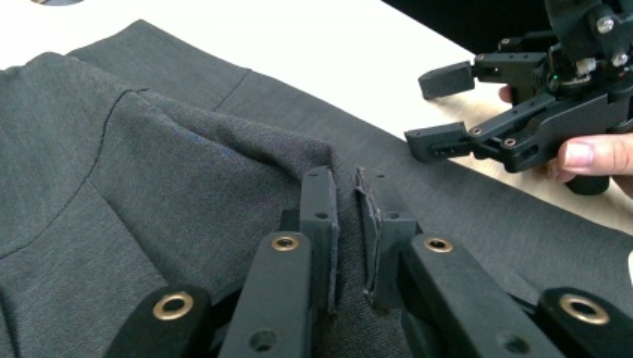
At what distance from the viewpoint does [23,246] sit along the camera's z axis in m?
0.167

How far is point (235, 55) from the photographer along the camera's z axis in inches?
10.62

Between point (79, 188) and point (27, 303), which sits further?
point (79, 188)

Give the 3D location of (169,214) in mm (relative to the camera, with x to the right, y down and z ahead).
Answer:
(-82, 20, 181)

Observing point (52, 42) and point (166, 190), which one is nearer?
point (166, 190)

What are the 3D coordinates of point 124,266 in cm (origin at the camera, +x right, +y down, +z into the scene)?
(-9.7, 4.5, 16.3)

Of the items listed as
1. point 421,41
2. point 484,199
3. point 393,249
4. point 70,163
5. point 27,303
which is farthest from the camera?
point 421,41

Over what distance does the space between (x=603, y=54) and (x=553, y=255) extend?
0.404 ft

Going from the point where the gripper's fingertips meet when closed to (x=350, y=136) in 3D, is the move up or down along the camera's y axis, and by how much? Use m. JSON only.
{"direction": "up", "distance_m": 0.037}

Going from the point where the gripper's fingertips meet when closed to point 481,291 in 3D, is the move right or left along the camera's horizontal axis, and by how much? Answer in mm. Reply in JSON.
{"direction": "right", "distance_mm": 19}

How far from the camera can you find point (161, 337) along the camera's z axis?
5.0 centimetres

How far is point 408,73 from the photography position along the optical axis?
11.58 inches

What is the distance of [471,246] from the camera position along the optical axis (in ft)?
0.656

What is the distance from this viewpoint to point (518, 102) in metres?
0.240

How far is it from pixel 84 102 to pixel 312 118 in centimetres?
15.0

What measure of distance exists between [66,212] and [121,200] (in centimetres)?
2.9

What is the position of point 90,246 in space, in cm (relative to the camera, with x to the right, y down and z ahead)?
(-11.8, 3.6, 16.9)

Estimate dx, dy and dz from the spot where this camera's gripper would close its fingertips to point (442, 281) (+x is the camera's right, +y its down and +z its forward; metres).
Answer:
(0.013, 0.013, -0.052)

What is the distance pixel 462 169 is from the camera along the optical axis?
0.236 m

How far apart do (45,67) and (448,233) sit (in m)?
0.287

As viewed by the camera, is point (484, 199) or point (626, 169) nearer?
point (626, 169)

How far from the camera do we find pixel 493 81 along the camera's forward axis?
248 millimetres

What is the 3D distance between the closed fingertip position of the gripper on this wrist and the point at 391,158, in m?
0.127

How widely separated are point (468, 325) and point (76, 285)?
0.178 meters

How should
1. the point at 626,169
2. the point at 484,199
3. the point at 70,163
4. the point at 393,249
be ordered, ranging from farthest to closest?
the point at 484,199 > the point at 70,163 > the point at 626,169 > the point at 393,249

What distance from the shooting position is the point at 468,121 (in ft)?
0.892

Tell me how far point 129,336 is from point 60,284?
0.145 meters
